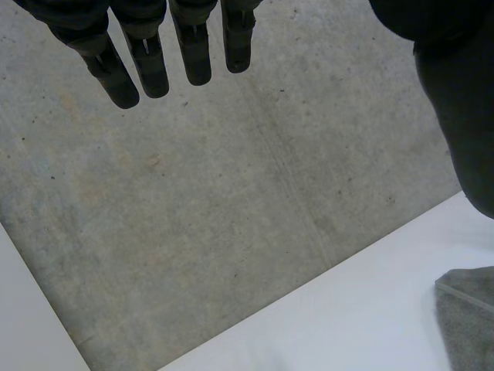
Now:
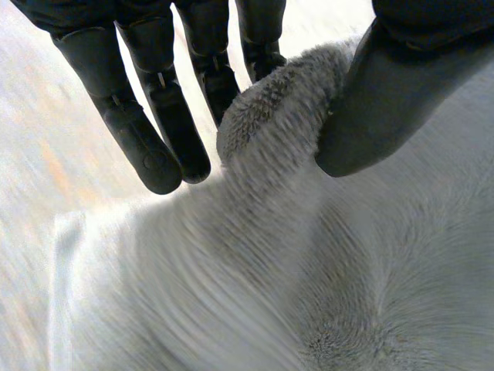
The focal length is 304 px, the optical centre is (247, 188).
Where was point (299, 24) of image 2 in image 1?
out of view
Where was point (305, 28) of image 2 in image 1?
out of view
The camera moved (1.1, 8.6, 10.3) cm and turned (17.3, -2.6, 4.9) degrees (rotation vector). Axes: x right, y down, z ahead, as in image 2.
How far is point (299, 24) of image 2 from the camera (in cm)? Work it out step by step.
Match in image 1: out of view, so can't triangulate
Estimated depth ≈ 70.4 cm
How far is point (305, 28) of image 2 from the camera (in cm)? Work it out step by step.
Match in image 1: out of view, so can't triangulate
Estimated depth ≈ 70.4 cm
